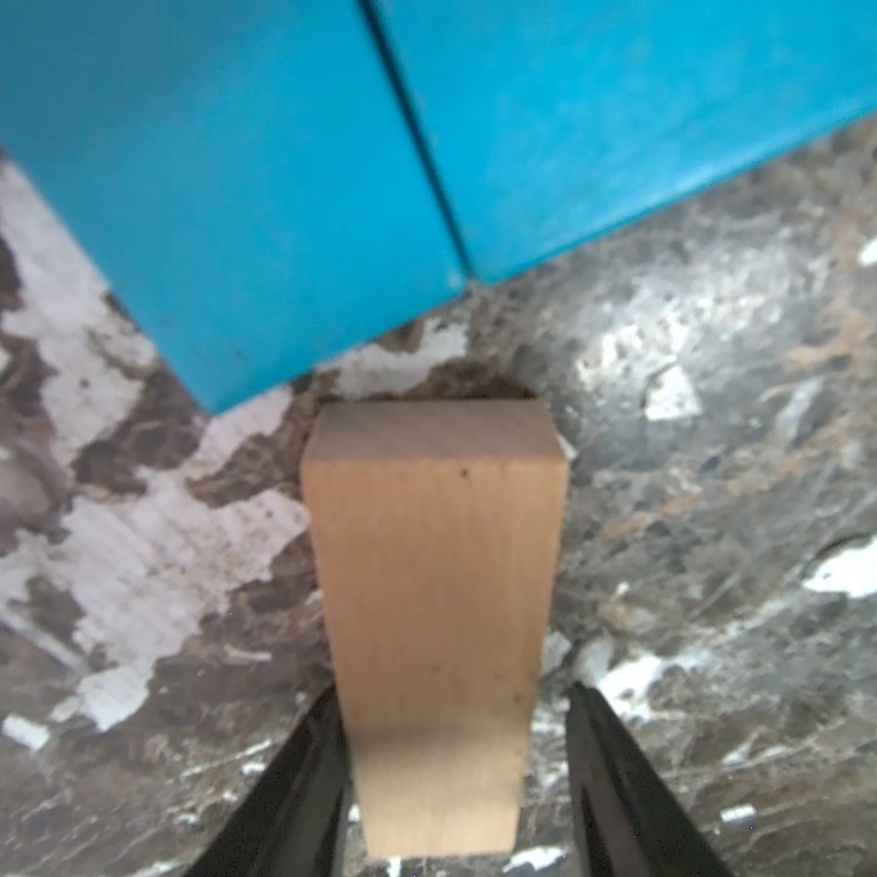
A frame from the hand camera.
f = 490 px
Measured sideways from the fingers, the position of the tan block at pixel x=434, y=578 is 0.4 cm to the left.
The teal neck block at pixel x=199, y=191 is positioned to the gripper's left.
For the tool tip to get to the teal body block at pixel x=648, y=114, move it 1.5 cm to the right, 9.2 cm up and 1.6 cm back.
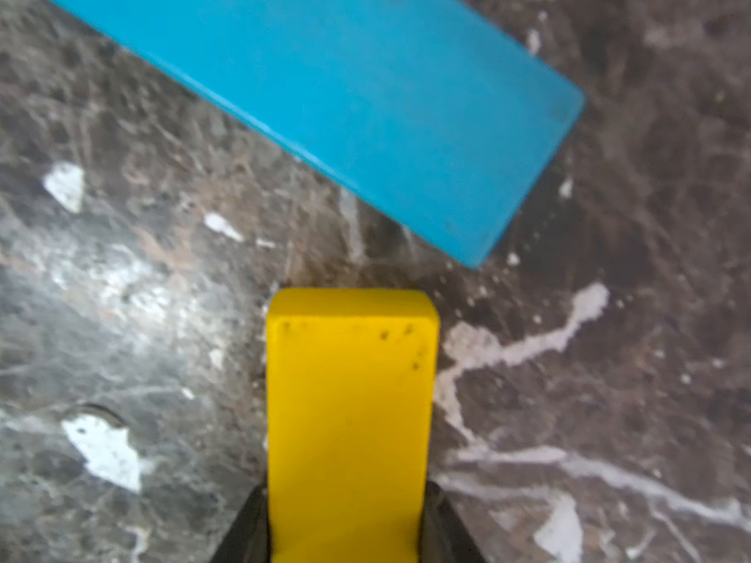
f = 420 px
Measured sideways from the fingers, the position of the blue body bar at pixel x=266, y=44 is 1.1 cm to the left.
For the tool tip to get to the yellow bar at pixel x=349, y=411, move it 0.1 cm to the right, 3.3 cm up and 0.6 cm back.
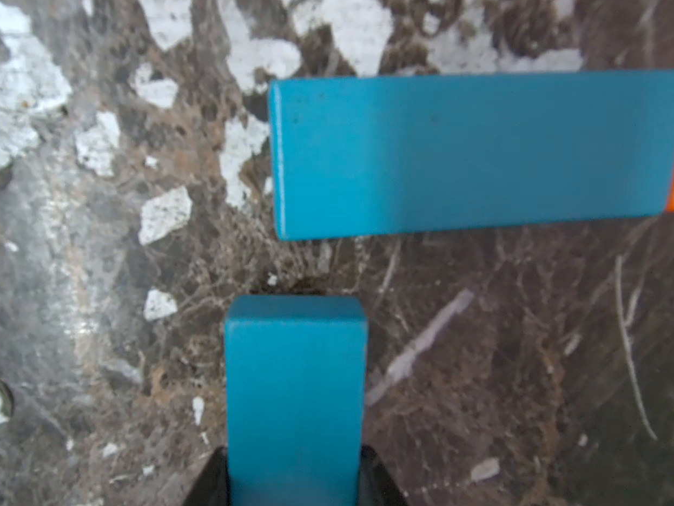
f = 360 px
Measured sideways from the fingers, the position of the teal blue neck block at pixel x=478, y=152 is 3.8 cm to the right.
